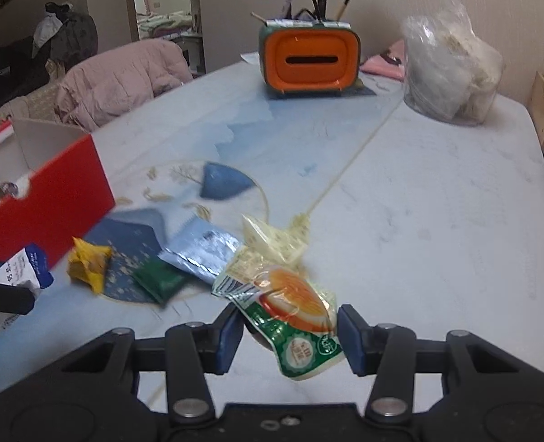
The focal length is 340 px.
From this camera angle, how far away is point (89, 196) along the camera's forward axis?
0.360 meters

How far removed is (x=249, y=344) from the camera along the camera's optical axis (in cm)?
26.3

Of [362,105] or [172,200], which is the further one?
[362,105]

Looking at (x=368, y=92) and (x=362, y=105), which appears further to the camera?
(x=368, y=92)

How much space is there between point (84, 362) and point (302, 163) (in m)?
0.412

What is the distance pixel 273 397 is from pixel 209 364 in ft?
0.532

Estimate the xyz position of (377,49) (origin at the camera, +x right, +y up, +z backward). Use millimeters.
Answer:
(321, 539, -919)

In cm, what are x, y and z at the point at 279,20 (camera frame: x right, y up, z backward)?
(0.8, 39.8, -58.3)

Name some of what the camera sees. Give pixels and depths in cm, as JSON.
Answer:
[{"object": "bench", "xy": [434, 217], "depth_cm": 36.8}, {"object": "green-and-orange plastic pouch", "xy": [295, 317], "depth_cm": 12.3}]

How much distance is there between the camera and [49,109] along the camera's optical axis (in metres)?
1.538

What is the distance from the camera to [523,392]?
1.89 inches

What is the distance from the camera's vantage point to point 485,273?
0.300 meters

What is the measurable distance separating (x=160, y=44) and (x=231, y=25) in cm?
28.8

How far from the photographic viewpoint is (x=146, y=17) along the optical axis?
3571mm

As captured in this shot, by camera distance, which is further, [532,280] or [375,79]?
[375,79]

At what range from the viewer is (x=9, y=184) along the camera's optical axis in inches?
16.96

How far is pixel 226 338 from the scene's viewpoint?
0.342ft

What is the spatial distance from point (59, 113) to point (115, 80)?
264 millimetres
